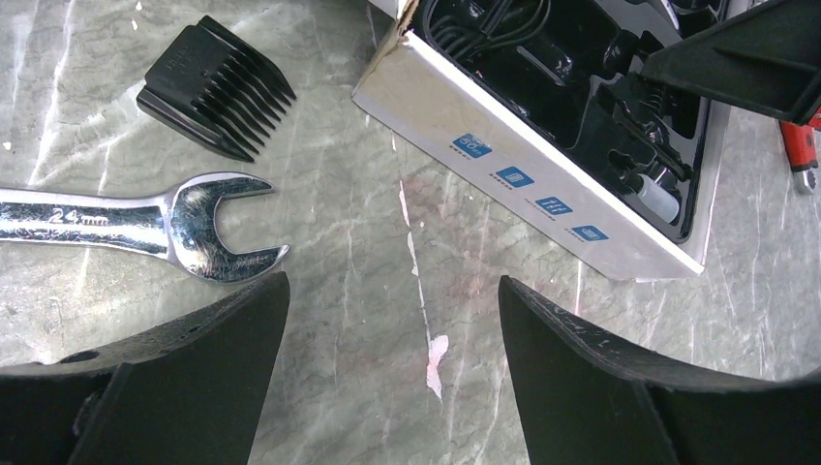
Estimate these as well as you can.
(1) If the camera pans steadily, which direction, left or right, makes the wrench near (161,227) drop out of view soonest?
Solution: right
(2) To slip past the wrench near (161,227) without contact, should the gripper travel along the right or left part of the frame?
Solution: right
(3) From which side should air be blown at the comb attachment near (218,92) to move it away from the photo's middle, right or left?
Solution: right
